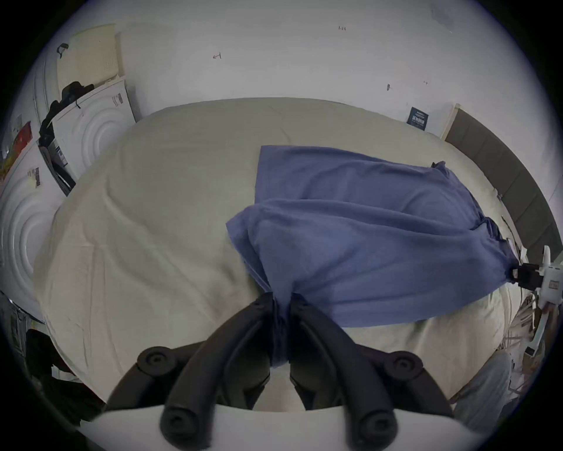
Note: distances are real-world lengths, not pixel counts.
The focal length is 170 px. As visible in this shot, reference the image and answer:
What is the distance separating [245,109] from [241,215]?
53.7cm

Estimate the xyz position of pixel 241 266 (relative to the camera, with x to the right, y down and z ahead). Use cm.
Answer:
(-4.3, 4.3, 17.1)

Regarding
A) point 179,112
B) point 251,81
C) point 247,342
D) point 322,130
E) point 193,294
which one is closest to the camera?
point 247,342

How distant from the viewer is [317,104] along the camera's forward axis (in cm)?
61.7

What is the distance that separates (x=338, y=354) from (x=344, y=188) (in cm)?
23.0

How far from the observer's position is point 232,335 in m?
0.063

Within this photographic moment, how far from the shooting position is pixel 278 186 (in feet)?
0.781

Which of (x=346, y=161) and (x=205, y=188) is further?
(x=346, y=161)

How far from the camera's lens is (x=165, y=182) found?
0.812ft

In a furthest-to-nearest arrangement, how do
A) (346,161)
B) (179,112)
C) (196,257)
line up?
(179,112) → (346,161) → (196,257)

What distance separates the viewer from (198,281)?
158mm

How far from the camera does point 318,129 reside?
395mm

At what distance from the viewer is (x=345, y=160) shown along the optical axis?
0.926 ft

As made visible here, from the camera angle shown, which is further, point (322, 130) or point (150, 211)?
point (322, 130)

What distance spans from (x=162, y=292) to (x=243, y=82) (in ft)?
3.341

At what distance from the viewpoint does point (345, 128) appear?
0.426m

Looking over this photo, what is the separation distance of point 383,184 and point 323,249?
19.4 cm

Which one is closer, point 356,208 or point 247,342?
point 247,342

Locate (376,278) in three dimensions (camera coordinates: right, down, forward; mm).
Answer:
(107, 58, 162)

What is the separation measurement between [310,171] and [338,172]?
48 millimetres

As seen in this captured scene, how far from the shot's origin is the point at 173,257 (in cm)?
17.1

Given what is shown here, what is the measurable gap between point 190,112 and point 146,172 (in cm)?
45.8

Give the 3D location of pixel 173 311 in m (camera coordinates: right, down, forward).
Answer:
(-0.115, 0.090, 0.137)
